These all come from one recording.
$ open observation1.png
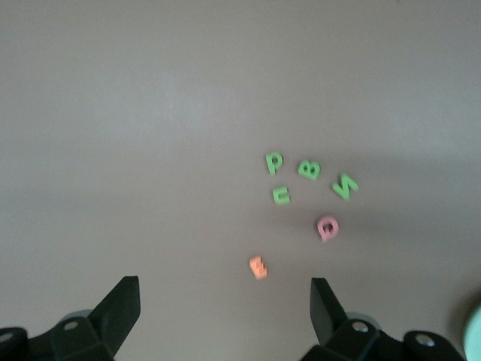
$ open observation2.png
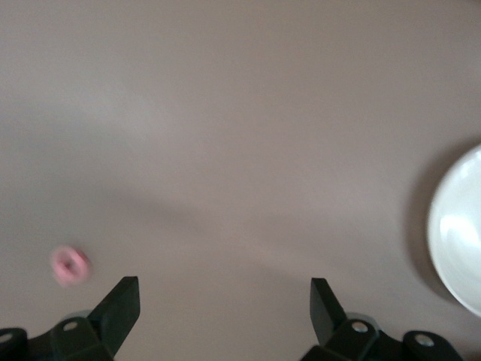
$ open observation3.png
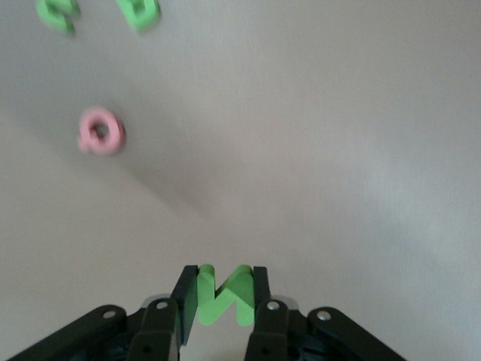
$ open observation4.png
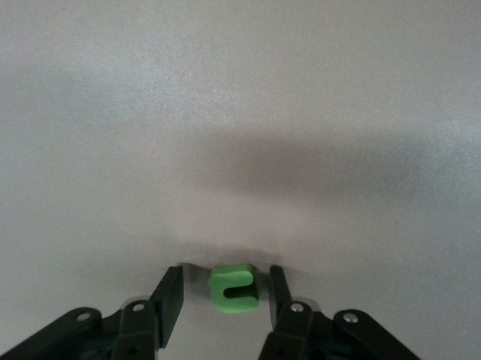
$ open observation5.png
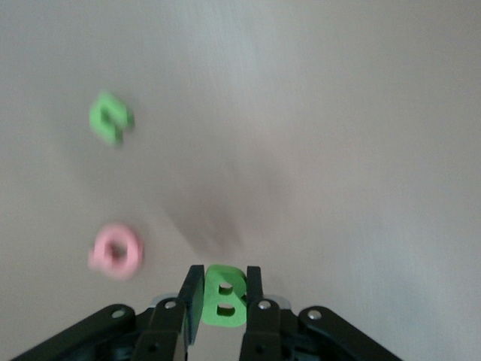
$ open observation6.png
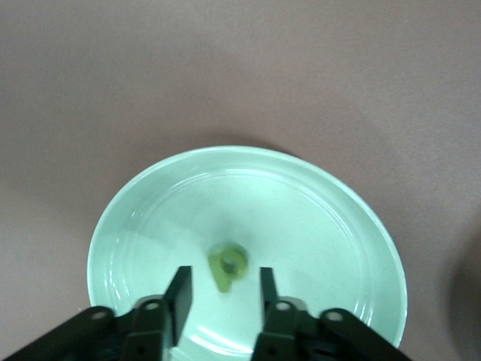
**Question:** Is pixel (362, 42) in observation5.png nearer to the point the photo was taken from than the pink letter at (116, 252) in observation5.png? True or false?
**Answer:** true

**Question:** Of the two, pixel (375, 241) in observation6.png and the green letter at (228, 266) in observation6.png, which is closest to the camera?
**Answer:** Pixel (375, 241) in observation6.png is the nearer one.

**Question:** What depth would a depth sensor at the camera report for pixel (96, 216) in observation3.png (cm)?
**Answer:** 25.9 cm or so.

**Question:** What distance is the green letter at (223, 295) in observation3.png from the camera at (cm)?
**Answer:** Depth: 15.7 cm.

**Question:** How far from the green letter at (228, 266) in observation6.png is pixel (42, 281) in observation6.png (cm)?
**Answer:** They're about 15.5 cm apart.

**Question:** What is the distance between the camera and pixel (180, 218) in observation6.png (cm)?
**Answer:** I'd say 18.9 cm.

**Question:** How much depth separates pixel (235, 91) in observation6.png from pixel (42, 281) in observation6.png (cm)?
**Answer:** Pixel (42, 281) in observation6.png is 5.7 cm farther back.

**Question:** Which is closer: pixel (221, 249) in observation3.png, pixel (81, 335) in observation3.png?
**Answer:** Pretty sure it's pixel (81, 335) in observation3.png.

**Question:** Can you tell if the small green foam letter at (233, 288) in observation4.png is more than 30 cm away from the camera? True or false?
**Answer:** false

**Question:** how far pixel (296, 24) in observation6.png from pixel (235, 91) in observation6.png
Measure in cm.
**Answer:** It's about 4.8 cm.

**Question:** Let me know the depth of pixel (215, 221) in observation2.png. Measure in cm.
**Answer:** Looks like 32.4 cm.

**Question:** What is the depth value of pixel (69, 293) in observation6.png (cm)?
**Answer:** 22.7 cm.

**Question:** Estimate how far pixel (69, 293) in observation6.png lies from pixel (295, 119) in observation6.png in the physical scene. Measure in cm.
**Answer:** The distance is about 21.6 cm.

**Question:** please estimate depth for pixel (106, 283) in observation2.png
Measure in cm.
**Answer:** Pixel (106, 283) in observation2.png sits about 32.6 cm away.

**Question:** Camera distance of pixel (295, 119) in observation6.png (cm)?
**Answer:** 17.0 cm, roughly.

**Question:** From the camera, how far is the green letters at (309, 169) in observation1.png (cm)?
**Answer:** 46.3 cm.

